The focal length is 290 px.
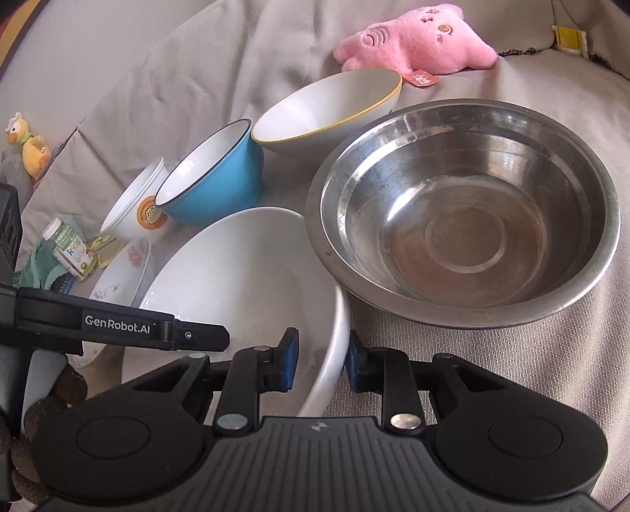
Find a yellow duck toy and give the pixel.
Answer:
[29,143]

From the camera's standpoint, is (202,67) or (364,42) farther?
(202,67)

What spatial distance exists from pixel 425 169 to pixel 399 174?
0.020 meters

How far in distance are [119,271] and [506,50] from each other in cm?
70.7

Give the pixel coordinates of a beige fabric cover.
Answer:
(512, 373)

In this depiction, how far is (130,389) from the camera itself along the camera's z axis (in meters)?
0.061

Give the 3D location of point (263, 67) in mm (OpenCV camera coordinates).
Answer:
(-99, -337, 413)

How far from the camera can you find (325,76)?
0.431 meters

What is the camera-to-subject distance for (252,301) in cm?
18.8

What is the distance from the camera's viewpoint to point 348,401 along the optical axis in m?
0.149

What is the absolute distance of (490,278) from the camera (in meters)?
0.150

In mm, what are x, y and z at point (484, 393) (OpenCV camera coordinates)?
(41, 32, 61)

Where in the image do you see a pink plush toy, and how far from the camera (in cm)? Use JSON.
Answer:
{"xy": [417, 43], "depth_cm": 31.4}

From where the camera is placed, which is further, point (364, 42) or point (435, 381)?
point (364, 42)

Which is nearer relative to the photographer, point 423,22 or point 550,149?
point 550,149

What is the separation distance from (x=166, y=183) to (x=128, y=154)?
1.090ft

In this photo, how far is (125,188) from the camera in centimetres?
58.7

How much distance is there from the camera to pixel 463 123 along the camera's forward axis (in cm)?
17.0

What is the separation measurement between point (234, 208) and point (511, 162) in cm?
25.1

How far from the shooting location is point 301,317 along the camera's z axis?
161mm
